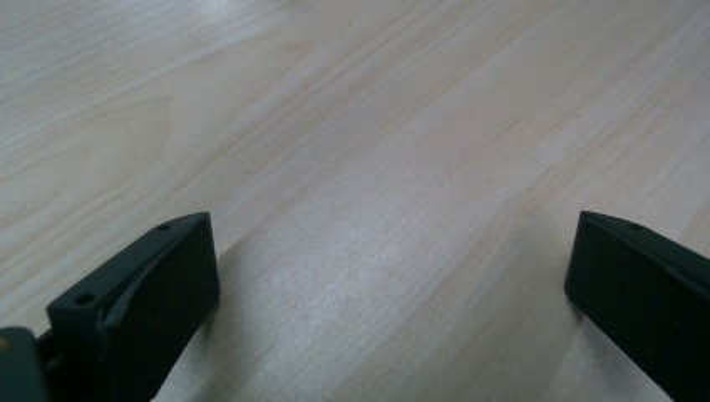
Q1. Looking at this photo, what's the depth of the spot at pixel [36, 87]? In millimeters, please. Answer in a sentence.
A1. The depth of the spot at pixel [36, 87] is 153 millimeters.

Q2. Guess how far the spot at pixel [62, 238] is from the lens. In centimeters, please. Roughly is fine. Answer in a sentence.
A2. Along the camera's viewing axis, the spot at pixel [62, 238] is 12 centimeters out.

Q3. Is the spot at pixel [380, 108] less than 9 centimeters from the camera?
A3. no

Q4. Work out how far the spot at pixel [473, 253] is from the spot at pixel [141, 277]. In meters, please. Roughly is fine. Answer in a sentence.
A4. The direct distance between the spot at pixel [473, 253] and the spot at pixel [141, 277] works out to 0.09 meters.

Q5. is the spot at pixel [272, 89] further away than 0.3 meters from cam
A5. no

